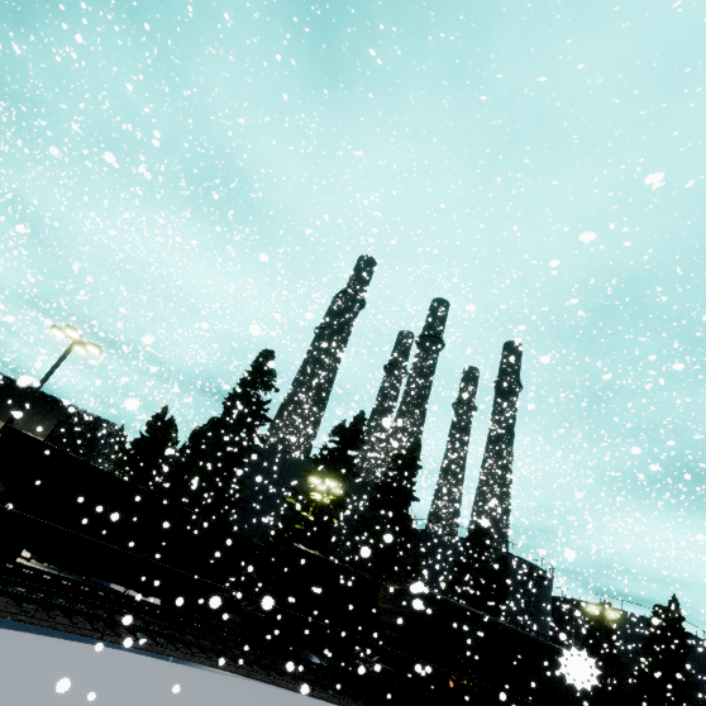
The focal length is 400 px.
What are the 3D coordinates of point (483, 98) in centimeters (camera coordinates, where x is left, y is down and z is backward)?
(-186, -362, -616)

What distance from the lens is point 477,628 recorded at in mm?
18888

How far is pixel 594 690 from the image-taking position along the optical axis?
21.6 metres

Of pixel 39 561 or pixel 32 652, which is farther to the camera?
pixel 39 561

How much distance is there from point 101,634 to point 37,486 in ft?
21.3

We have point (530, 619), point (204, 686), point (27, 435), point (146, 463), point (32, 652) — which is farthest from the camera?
point (530, 619)

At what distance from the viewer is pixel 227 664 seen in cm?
1324

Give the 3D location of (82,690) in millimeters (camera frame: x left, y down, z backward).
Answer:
(4636, 5817, -6401)

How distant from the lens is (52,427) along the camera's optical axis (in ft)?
71.5

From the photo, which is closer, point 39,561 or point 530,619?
point 39,561

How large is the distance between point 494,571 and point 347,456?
1809 cm

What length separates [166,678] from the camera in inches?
349

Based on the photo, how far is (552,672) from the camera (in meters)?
19.6

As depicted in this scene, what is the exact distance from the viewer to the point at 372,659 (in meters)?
16.9

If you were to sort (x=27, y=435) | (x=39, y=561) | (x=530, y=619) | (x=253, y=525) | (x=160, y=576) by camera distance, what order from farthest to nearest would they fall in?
1. (x=530, y=619)
2. (x=253, y=525)
3. (x=39, y=561)
4. (x=160, y=576)
5. (x=27, y=435)

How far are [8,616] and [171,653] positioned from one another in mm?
4916

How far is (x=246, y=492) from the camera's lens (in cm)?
3041

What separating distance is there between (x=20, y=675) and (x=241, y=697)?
227 inches

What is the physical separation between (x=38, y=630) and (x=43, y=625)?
0.94m

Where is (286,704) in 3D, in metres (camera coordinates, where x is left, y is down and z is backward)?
(1.92, 10.11, -10.91)

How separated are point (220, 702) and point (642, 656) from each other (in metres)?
47.9

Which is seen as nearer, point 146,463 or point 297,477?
point 146,463

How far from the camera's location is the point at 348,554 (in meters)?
29.9
